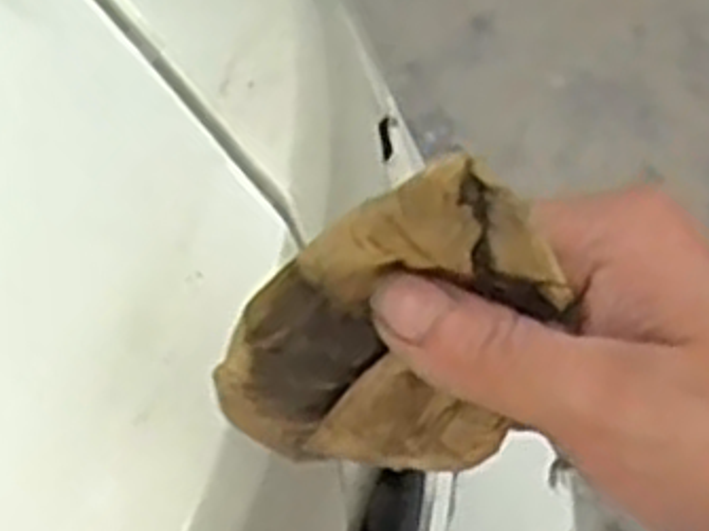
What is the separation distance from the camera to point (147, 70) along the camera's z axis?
44.0 centimetres

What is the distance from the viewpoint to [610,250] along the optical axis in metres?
0.301

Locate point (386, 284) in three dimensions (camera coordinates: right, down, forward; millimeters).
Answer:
(7, 4, 313)

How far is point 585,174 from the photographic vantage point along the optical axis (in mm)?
1536

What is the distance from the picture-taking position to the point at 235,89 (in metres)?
0.451

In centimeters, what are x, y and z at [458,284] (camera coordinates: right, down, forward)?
(2.4, 0.4, 31.3)

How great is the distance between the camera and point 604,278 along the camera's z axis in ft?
0.987

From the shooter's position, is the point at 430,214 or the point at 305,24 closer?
the point at 430,214

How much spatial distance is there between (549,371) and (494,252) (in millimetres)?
32

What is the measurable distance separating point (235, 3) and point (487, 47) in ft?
3.632

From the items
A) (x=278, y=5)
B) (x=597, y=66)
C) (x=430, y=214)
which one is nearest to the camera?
(x=430, y=214)

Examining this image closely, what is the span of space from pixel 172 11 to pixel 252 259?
9.7 centimetres

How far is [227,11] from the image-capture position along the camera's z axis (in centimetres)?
47.2

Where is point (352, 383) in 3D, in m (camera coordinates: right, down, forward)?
(0.000, 0.030, 0.335)

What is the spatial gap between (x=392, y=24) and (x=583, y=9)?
0.738 ft

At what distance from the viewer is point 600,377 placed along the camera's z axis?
0.287m

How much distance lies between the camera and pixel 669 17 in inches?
61.38

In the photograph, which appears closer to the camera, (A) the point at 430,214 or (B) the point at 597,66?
(A) the point at 430,214

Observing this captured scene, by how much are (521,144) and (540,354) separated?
1258mm

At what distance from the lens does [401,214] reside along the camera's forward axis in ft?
0.978

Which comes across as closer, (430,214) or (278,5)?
(430,214)

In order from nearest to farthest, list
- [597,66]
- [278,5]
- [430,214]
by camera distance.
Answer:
[430,214], [278,5], [597,66]

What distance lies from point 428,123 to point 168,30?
3.498 feet
